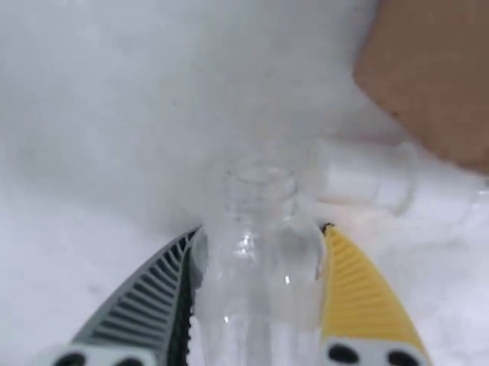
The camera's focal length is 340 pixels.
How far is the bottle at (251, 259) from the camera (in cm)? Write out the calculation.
Real span ≈ 5.0 cm
Opposite edges: (191, 259), (324, 259)
Span in pixels = 324 - 191 = 133 px
Distance = focal length × real span / span in pixels = 340 × 5.0 / 133 = 12.8 cm
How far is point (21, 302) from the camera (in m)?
0.146
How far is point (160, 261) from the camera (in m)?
0.124
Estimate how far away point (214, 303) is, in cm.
12.6
